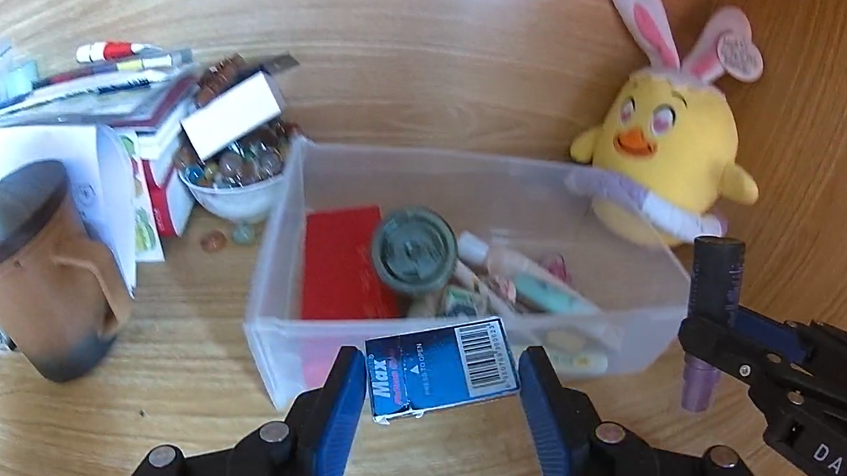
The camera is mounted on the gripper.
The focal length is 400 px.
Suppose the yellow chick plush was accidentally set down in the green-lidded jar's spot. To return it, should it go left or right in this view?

Right.

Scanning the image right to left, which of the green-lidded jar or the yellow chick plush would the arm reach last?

The green-lidded jar.

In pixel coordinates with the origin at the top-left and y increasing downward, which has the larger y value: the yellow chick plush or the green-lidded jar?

The green-lidded jar.

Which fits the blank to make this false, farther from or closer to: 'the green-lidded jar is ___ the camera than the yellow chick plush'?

Farther from.

